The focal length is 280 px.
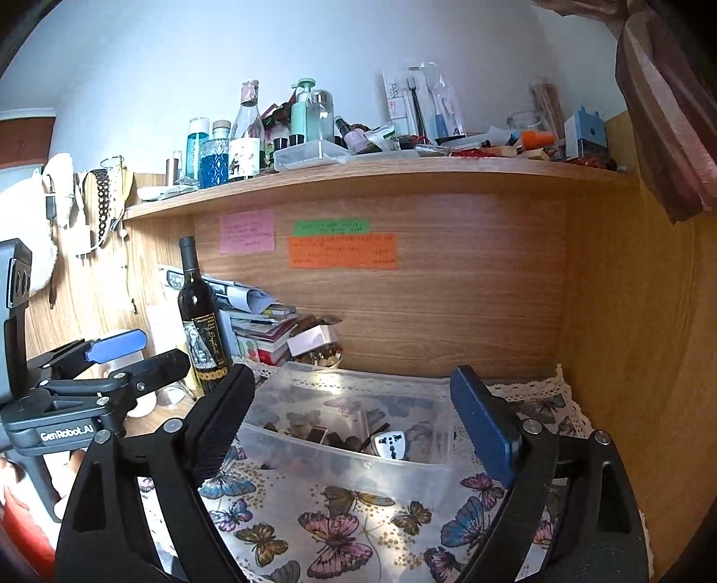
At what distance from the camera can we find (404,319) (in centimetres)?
49.8

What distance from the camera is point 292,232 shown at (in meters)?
0.512

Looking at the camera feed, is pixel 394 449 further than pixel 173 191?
No

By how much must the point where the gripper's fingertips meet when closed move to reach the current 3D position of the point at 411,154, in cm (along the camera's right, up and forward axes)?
(5.6, 17.2, 10.5)

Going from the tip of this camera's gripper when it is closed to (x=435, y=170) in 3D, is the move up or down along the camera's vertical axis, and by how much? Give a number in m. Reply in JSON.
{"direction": "up", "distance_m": 0.153}

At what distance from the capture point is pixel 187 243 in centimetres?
38.0

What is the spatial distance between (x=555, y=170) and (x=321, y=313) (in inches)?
18.03

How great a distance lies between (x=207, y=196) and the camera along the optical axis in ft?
0.977

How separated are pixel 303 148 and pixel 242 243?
36.6 centimetres

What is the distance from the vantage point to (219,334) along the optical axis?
427 millimetres

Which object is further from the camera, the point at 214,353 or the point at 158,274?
the point at 158,274

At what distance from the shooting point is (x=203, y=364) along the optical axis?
40.9 cm

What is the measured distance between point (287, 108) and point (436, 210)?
0.307 meters

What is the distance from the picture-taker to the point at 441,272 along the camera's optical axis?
457mm

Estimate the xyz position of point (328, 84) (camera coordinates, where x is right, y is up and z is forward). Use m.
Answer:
(-0.046, 0.421, 0.429)

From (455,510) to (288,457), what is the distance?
19.5 cm

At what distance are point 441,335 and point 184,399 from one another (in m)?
0.501

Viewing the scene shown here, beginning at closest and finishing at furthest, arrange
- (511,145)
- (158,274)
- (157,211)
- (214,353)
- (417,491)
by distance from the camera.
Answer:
(511,145)
(417,491)
(157,211)
(214,353)
(158,274)

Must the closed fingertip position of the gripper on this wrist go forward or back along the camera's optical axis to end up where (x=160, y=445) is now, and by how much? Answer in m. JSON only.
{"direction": "back", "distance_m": 0.072}

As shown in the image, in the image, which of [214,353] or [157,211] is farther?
[214,353]

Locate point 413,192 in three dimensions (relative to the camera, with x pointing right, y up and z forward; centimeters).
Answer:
(9.6, 16.3, 40.1)

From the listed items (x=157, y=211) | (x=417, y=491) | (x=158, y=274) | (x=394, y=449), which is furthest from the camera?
(x=158, y=274)

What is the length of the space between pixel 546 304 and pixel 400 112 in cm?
41.2

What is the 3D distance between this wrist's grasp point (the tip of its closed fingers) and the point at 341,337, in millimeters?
414

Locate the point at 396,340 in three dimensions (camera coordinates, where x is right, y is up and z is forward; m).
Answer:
(0.085, -0.080, 0.511)

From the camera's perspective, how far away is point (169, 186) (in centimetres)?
34.0

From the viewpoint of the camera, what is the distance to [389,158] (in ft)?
0.776
